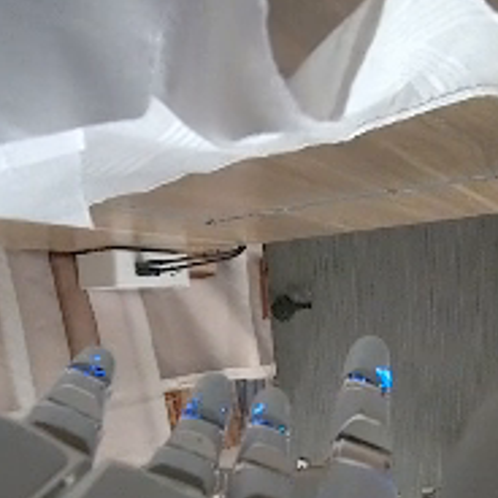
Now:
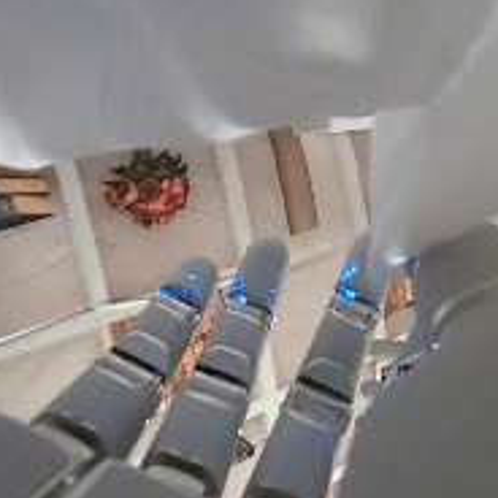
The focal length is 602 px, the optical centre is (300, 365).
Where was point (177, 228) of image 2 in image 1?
out of view
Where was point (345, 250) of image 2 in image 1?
[134, 400]
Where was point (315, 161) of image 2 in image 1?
[104, 315]
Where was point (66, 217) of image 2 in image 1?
out of view
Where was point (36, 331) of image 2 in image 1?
out of view
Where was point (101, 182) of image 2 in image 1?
out of view
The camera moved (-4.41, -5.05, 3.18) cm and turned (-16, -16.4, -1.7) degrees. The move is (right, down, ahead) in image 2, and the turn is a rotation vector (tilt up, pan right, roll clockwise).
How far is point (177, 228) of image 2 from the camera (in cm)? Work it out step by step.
Match in image 1: out of view, so can't triangulate
Depth by eye: about 63.6 cm
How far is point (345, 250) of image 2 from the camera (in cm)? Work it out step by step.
Match in image 1: (134, 400)
Lens distortion: small, but non-square pixels can throw off triangulation
Depth by eye: about 80.2 cm
